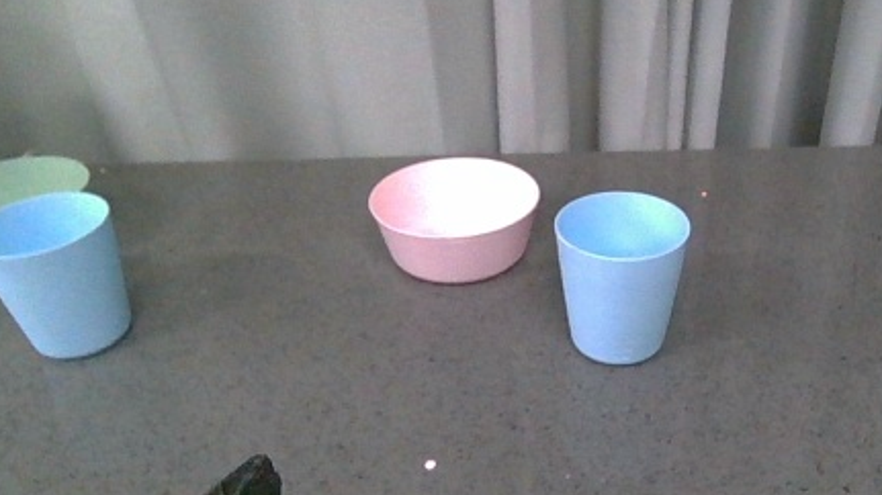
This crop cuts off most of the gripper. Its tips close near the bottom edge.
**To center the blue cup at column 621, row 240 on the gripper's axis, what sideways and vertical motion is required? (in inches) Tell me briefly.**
Go 1.4 inches to the right and 6.2 inches down.

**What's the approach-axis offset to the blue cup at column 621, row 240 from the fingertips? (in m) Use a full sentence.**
Ignoring sideways offset, the blue cup at column 621, row 240 is ahead of the fingertips along the approach axis by 0.379 meters.

